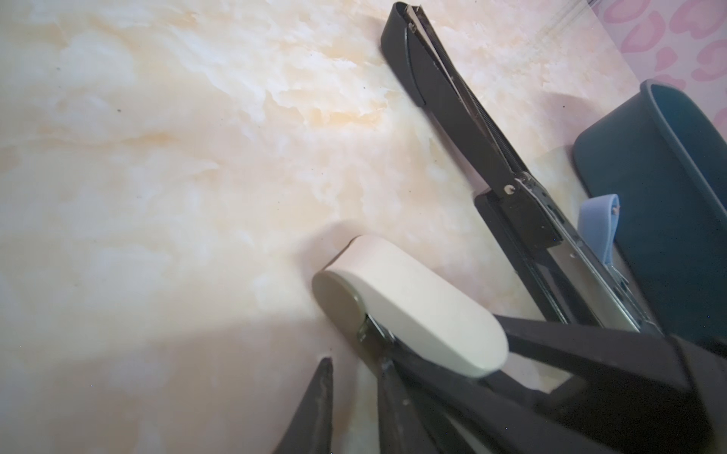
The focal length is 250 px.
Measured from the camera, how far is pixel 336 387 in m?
0.105

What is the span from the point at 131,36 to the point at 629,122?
349 mm

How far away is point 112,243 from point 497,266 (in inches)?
7.78

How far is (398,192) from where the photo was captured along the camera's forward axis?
15.4 cm

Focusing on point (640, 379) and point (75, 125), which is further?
point (75, 125)

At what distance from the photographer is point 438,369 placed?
0.083 m

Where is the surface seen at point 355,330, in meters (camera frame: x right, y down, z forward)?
(0.001, 0.039, 0.103)

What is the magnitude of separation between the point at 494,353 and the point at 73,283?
13.9 centimetres

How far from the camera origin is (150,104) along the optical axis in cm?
11.4

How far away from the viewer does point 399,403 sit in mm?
70

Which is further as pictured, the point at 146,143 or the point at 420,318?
the point at 146,143

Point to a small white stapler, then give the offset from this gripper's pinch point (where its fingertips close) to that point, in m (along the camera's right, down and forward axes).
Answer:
(413, 306), offset (0.020, -0.026, -0.011)

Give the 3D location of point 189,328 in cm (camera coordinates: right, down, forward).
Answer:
(-6.0, 3.5, 9.3)

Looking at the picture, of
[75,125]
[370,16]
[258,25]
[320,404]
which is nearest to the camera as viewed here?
[320,404]

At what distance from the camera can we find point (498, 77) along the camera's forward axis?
0.848ft

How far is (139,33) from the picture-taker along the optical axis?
0.123 meters

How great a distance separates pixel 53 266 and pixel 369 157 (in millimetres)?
139

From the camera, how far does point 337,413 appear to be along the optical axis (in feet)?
0.335
